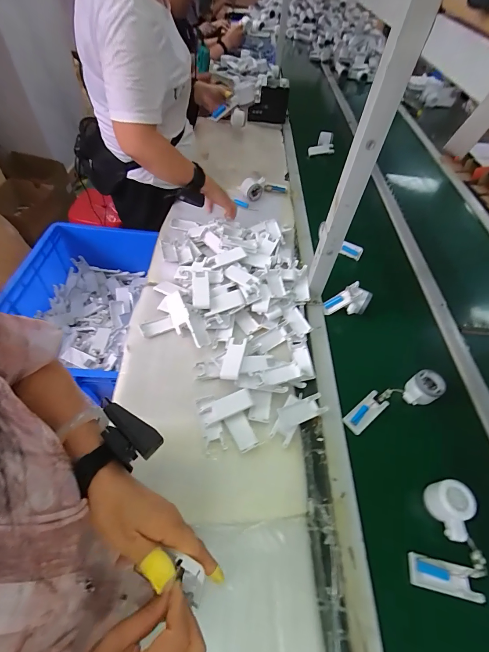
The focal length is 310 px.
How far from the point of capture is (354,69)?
193.4 centimetres

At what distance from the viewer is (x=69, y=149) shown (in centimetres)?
89.1

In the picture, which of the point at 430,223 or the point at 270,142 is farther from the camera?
the point at 430,223

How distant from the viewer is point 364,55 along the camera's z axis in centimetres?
198.9

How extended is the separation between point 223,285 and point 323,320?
264mm

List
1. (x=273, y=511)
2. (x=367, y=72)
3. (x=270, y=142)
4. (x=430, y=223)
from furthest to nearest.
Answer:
(x=367, y=72) > (x=430, y=223) > (x=270, y=142) > (x=273, y=511)

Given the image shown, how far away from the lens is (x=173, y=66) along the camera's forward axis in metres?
0.697

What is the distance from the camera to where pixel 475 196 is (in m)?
1.217

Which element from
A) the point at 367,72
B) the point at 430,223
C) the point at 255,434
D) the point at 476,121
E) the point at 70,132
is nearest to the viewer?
the point at 476,121

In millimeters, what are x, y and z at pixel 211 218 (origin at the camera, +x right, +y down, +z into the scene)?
(-99, -322, 913)

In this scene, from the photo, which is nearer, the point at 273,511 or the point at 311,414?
the point at 273,511

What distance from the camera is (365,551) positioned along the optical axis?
1.591ft

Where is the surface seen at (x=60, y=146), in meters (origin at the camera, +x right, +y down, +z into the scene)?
(-0.535, -0.523, 0.890)

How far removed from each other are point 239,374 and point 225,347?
7.4 cm

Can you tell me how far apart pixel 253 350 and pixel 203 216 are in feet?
1.609

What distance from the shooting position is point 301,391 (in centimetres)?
63.6

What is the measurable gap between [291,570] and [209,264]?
0.625m

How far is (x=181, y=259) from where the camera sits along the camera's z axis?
784 millimetres

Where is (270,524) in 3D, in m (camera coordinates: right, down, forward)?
(0.041, 0.314, 0.482)

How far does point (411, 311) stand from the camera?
0.870 meters

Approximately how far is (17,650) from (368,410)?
0.576 m

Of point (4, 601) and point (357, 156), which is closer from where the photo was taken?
point (4, 601)

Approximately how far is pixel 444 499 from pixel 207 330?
53.0 cm
